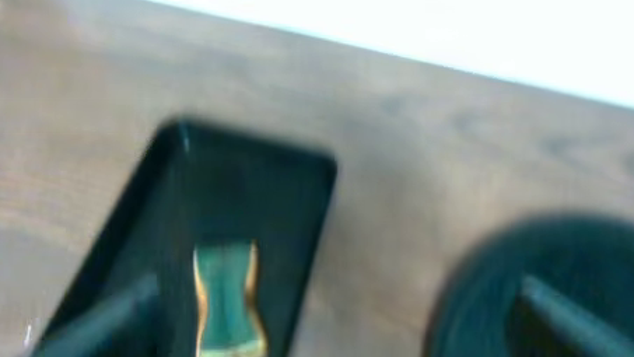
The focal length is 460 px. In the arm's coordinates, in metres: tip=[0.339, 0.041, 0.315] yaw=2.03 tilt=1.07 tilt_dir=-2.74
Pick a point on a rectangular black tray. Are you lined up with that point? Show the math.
Rectangular black tray: pixel (226, 185)
Going straight down, the gripper lands: below the picture
Error right in the picture ~ -0.085 m
Error up in the picture ~ 0.208 m
Picture right, in the arm's axes = (cos(yaw), sin(yaw)) = (cos(2.03), sin(2.03)) = (-0.443, 0.896)
Picture up, in the arm's axes = (-sin(yaw), cos(yaw)) = (-0.896, -0.443)
Move = error right * picture right + error up * picture up = -0.085 * (-0.443, 0.896) + 0.208 * (-0.896, -0.443) = (-0.149, -0.168) m
Target = tip + move = (0.339, 0.041) + (-0.149, -0.168) = (0.190, -0.127) m
Distance to move = sqrt((-0.149)**2 + (-0.168)**2) = 0.225 m
Lined up (within 0.02 m)? 0.225 >= 0.02, so no
